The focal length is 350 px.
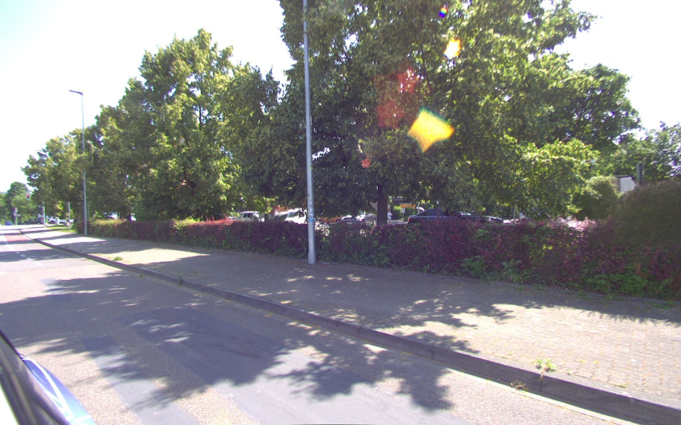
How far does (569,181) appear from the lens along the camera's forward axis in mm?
8404

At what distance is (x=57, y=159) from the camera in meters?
37.8

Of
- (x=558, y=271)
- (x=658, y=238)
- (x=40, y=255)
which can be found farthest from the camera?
(x=40, y=255)

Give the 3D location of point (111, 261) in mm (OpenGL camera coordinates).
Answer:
(-7125, -1571, -11250)

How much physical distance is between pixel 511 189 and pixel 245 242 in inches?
315

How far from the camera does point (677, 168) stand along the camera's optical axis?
21.5 meters

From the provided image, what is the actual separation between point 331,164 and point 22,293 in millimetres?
7619

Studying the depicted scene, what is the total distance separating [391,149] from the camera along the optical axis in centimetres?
725

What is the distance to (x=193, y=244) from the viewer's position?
1412 cm

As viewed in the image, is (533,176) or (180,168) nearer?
(533,176)

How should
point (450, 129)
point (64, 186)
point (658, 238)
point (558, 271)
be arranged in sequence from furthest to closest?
point (64, 186) > point (450, 129) > point (558, 271) > point (658, 238)

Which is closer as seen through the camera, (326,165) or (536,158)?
(536,158)

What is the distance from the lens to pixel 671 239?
480 cm

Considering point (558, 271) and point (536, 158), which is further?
point (536, 158)

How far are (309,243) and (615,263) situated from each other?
6123 mm

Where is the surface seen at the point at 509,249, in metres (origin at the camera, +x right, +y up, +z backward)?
(3.05, -0.65, -6.20)

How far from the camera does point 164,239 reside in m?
16.0

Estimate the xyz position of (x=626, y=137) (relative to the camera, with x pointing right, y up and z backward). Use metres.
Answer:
(13.33, 3.28, -16.20)

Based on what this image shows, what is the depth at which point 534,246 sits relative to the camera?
594cm

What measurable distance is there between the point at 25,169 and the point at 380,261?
45.0 m

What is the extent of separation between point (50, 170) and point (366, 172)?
41.0 meters

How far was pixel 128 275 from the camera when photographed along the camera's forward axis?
9.36 meters

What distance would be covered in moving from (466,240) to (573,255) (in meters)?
1.69
